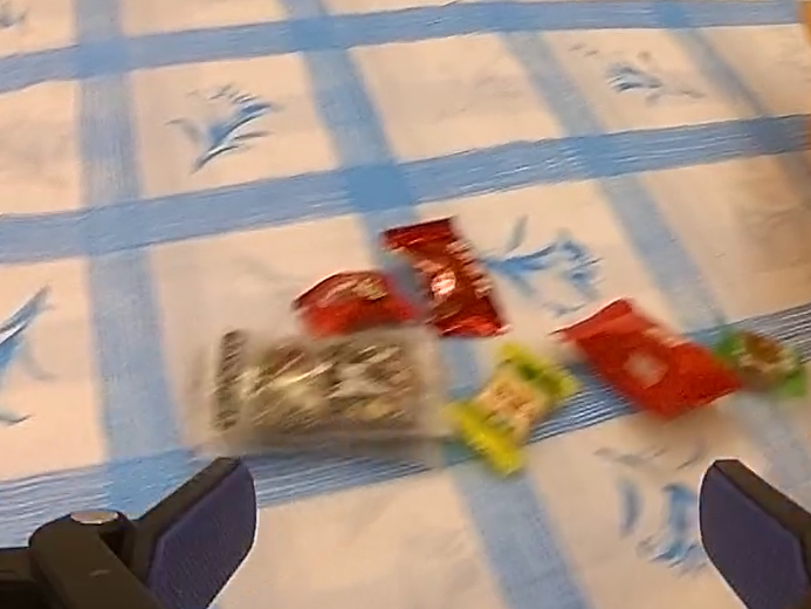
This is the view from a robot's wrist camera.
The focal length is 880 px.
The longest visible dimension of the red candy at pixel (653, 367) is 5.8 cm.
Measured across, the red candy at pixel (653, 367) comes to 2.9 cm.
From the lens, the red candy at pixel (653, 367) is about 31.1 cm away.
